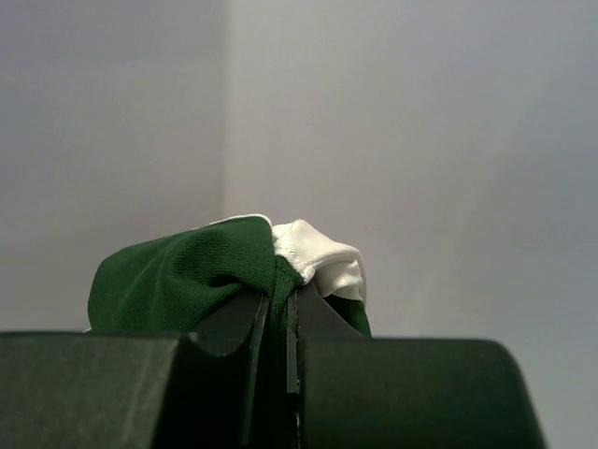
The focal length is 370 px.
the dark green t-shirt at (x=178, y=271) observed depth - 10.3 centimeters.
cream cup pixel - Not in the image.
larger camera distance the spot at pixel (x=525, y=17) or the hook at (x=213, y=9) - Not visible.
